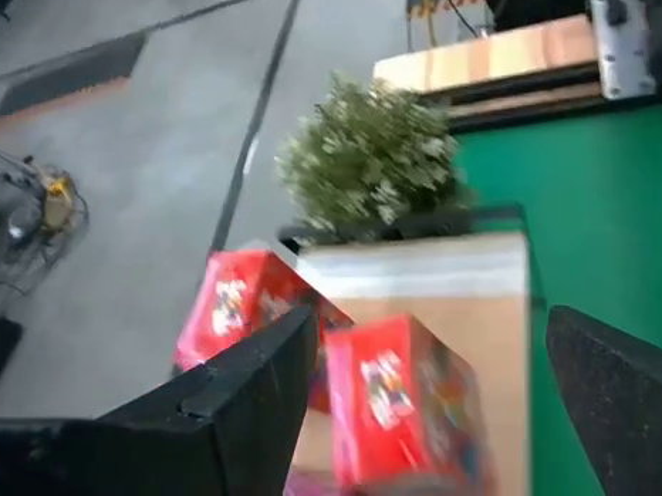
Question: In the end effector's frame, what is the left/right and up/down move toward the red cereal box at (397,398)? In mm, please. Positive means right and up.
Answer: -8, -73

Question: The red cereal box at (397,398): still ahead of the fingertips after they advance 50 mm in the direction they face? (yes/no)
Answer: Yes.

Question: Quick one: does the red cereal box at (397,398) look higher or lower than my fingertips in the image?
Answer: Lower.

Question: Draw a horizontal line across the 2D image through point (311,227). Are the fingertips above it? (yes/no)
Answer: No.

